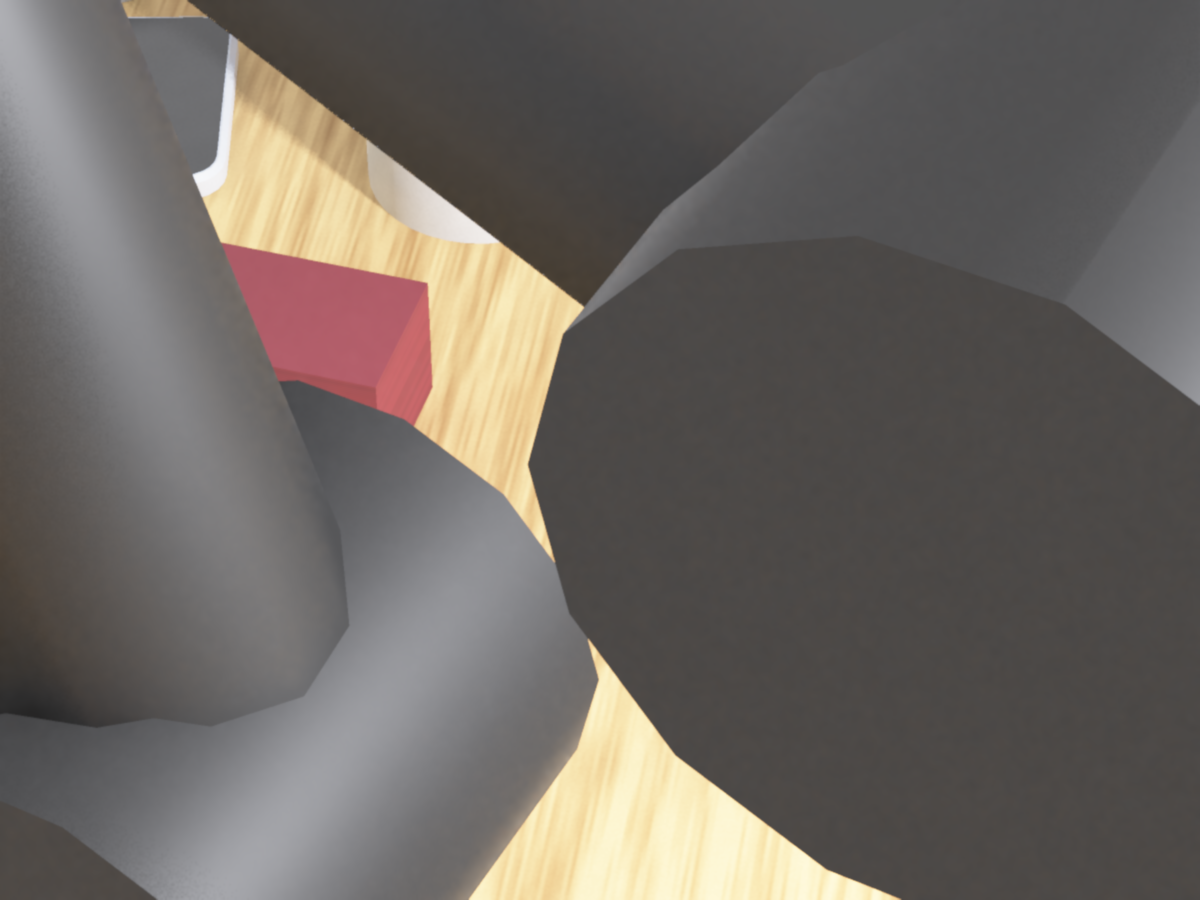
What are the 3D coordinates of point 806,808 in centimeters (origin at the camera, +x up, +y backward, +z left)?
(-4.1, -41.7, -2.3)

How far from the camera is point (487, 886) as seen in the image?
788 millimetres

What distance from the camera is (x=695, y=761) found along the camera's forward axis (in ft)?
1.383

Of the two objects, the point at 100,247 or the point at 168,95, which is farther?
the point at 168,95

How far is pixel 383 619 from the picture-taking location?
2.026 feet

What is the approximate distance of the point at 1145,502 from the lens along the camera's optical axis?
36.0 cm

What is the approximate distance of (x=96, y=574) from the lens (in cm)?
57.5

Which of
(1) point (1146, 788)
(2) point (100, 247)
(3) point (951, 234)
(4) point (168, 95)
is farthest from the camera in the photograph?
(4) point (168, 95)

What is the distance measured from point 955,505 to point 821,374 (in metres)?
0.019

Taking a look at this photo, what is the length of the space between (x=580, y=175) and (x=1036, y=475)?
0.226 feet

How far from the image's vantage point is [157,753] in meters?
0.587

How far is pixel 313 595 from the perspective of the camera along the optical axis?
605mm

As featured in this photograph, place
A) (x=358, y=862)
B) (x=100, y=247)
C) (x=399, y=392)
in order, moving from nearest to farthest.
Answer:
1. (x=100, y=247)
2. (x=358, y=862)
3. (x=399, y=392)

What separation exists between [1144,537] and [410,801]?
267 mm

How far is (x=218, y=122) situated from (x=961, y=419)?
2.028ft

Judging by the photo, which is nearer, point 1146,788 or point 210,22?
point 1146,788

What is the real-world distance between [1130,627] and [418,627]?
263 millimetres

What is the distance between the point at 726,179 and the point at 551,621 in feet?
0.880

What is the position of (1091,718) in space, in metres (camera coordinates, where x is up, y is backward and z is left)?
(-0.028, -0.384, -0.051)

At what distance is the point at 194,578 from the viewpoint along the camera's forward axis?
58.3 centimetres

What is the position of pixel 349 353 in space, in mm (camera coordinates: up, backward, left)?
(23, -859, 59)

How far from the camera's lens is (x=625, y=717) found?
0.823m

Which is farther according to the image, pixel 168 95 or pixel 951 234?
pixel 168 95
